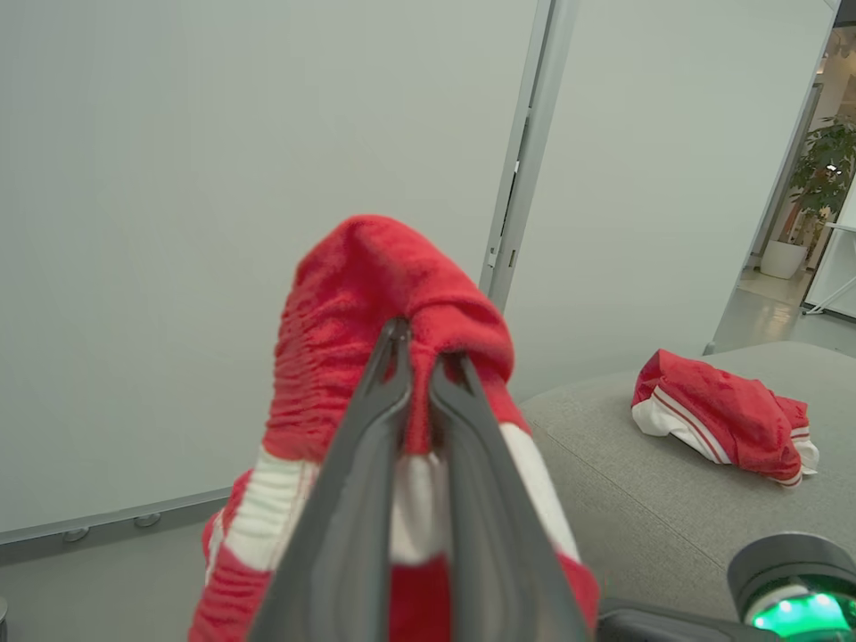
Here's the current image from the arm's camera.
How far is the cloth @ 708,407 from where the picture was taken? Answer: 47.6 centimeters
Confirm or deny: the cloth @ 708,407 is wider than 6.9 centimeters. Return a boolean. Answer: true
